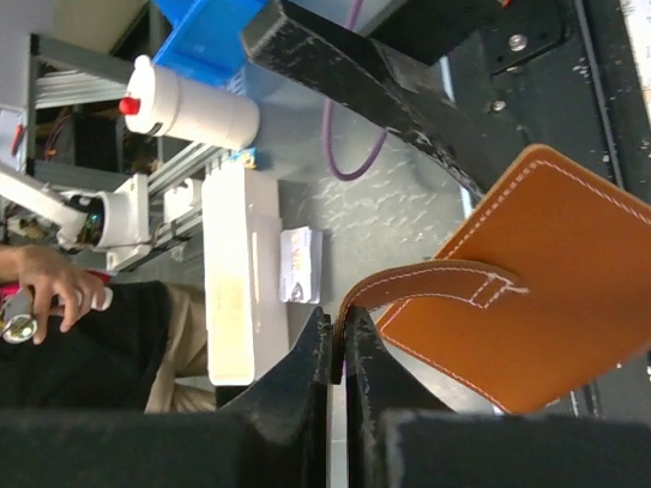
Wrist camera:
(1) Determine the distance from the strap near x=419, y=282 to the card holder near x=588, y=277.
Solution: roughly 5.5 cm
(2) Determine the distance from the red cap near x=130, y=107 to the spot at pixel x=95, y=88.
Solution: roughly 176.3 cm
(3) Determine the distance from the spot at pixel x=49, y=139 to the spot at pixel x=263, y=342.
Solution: roughly 263.3 cm
